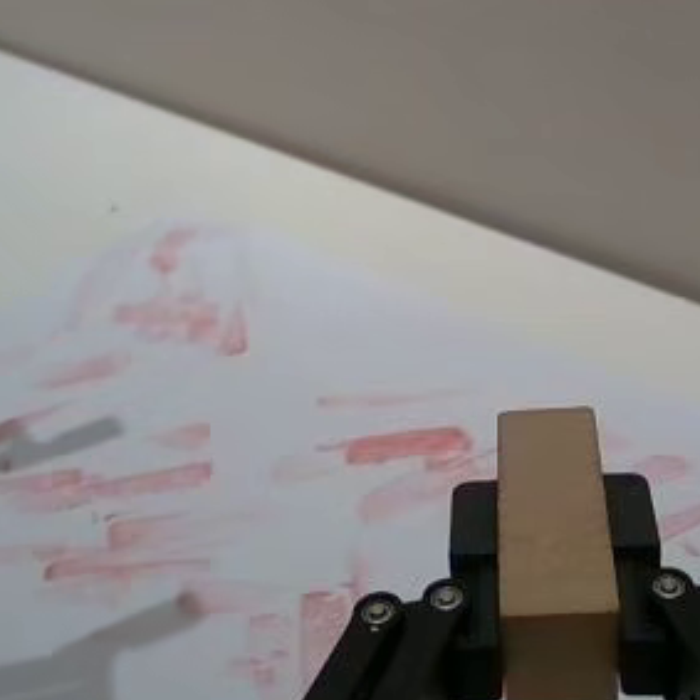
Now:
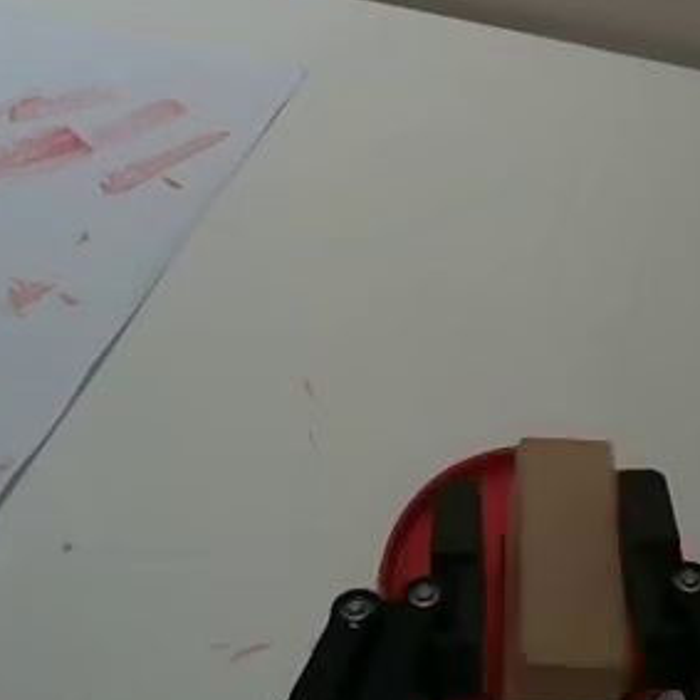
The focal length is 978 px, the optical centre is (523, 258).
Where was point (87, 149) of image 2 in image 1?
hidden
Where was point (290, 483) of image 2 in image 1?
out of view
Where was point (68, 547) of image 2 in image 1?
out of view
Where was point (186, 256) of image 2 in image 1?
out of view
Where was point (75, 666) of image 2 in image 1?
out of view
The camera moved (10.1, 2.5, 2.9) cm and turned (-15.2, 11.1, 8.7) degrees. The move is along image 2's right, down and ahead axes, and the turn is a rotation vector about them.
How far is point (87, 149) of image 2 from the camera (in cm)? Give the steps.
Same point in image 1: hidden, so can't triangulate
Depth by eye ≈ 29.7 cm
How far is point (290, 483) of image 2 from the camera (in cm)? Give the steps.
Same point in image 1: out of view, so can't triangulate
Depth by eye ≈ 22.7 cm
